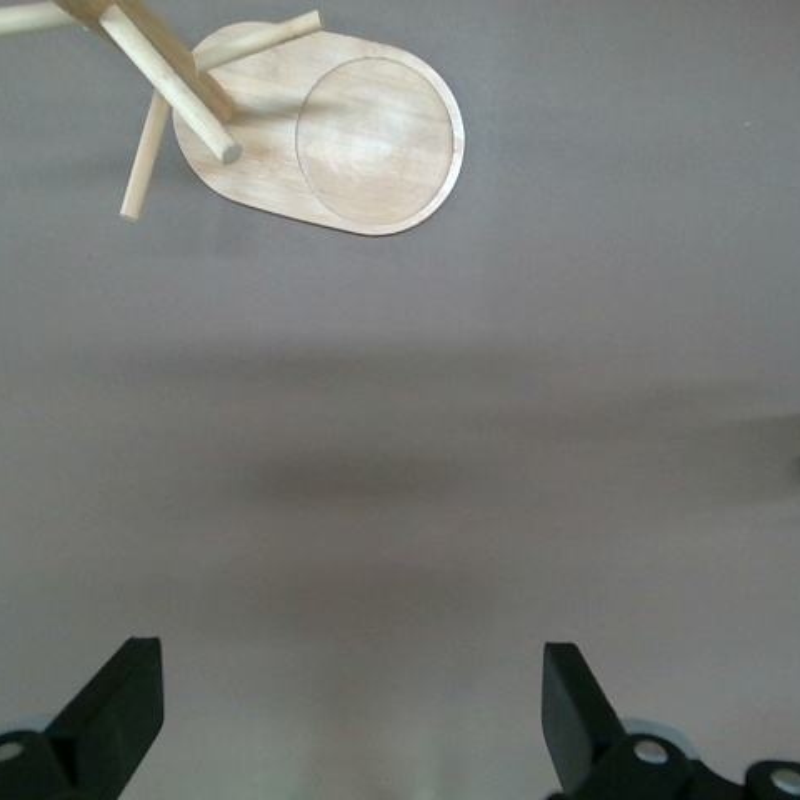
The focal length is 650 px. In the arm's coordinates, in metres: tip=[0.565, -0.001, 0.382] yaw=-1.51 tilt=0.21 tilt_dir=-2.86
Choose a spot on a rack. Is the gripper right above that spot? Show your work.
Rack: at (344, 140)
Going straight down, the gripper lands at: (360, 345)
Error right in the picture ≈ -0.006 m
Error up in the picture ≈ 0.159 m
Picture right, in the arm's axes = (cos(yaw), sin(yaw)) = (cos(-1.51), sin(-1.51)) = (0.061, -0.998)
Picture up, in the arm's axes = (-sin(yaw), cos(yaw)) = (0.998, 0.061)
Move = error right × picture right + error up × picture up = -0.006 × (0.061, -0.998) + 0.159 × (0.998, 0.061) = (0.158, 0.016) m
New position = tip + move = (0.565, -0.001) + (0.158, 0.016) = (0.723, 0.015) m
Length of the move = √(0.158² + 0.016²) = 0.159 m
Lined up (within 0.02 m)? 0.159 ≥ 0.02, so no
